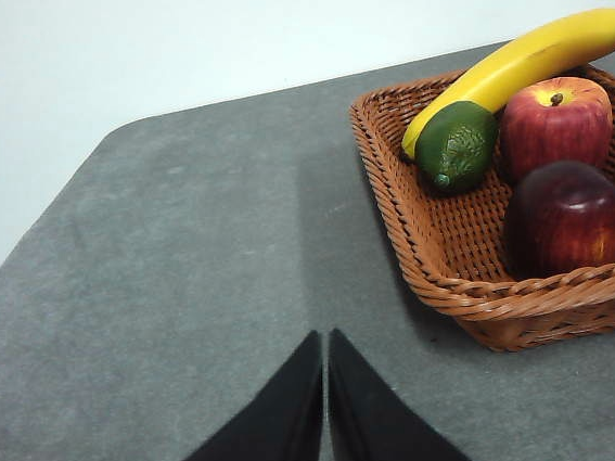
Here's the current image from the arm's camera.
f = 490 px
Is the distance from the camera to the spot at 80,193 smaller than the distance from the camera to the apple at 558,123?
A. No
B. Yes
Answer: A. No
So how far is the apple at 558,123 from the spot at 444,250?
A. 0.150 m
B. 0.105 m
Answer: B. 0.105 m
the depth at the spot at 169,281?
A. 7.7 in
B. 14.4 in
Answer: B. 14.4 in
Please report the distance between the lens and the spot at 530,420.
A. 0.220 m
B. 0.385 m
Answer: A. 0.220 m
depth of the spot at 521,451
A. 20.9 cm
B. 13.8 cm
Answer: A. 20.9 cm
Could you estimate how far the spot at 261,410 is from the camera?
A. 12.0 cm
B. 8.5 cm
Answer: B. 8.5 cm
